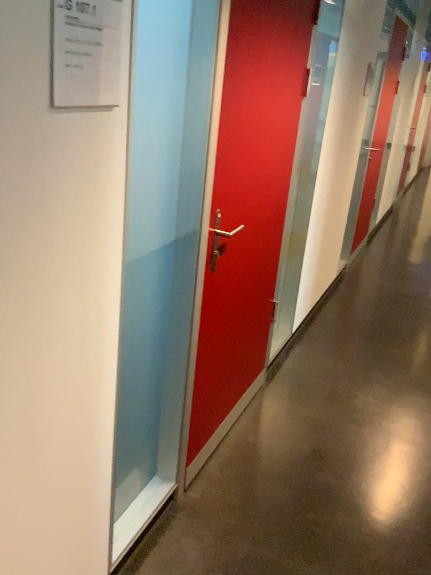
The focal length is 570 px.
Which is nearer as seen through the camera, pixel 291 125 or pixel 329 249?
pixel 291 125

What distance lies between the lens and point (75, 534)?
1.55 metres

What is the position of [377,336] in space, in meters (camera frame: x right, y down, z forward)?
(1.08, 0.33, 3.81)

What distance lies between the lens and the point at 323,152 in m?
3.26

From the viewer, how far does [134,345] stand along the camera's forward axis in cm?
186

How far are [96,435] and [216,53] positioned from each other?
1140 millimetres

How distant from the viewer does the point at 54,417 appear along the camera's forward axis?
4.30 ft

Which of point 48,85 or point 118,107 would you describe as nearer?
point 48,85

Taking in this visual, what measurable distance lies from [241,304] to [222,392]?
393 mm

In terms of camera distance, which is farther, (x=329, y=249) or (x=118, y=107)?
(x=329, y=249)

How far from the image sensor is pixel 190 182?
181 centimetres

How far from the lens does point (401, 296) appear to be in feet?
15.0

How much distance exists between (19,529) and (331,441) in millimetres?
1704

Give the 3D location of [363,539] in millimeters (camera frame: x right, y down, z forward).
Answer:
(547, 928, 2130)

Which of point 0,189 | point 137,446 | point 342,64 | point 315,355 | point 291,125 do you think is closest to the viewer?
point 0,189

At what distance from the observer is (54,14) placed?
3.23ft

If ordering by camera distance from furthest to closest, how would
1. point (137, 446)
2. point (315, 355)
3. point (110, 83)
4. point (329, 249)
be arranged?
point (329, 249)
point (315, 355)
point (137, 446)
point (110, 83)

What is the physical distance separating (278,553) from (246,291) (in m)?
1.04

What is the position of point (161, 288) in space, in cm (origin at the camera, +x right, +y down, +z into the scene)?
(-18, 0, 185)

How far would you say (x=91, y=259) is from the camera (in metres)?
1.30

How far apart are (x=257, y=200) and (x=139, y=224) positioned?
2.59 feet

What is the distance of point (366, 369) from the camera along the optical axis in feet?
11.1

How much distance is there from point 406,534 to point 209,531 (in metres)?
0.75
